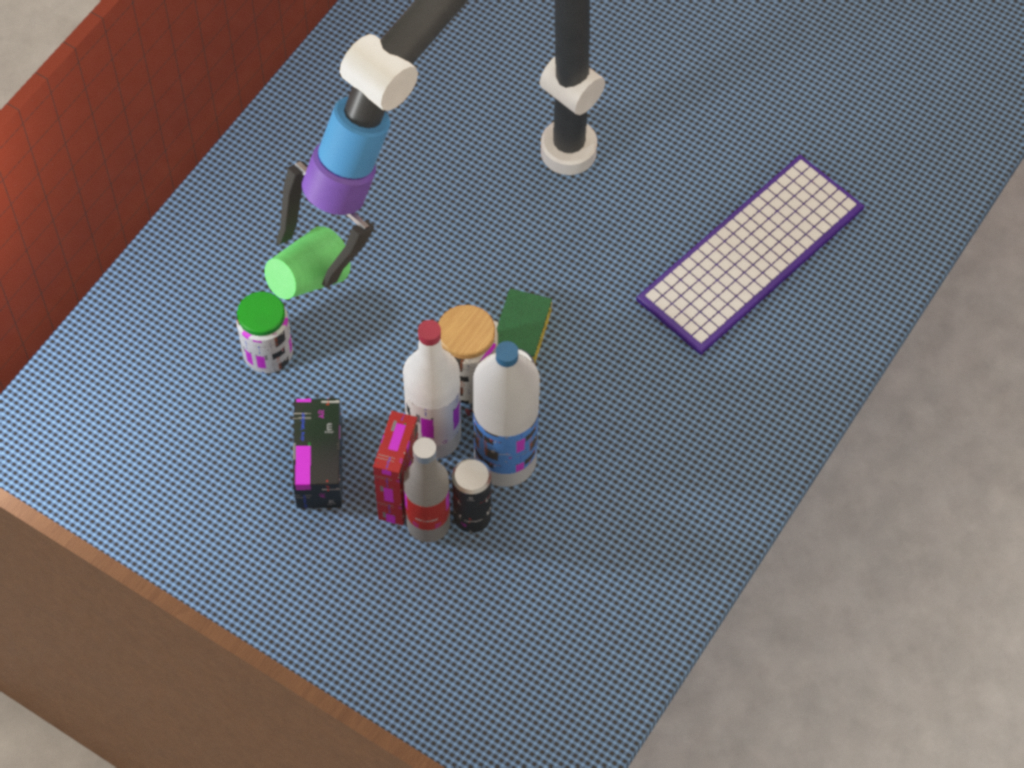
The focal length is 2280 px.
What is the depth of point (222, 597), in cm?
311.5
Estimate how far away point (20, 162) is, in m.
3.055
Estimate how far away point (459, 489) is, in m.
3.051
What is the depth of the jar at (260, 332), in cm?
312.9
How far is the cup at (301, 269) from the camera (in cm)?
300.4
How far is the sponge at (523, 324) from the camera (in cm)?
337.0
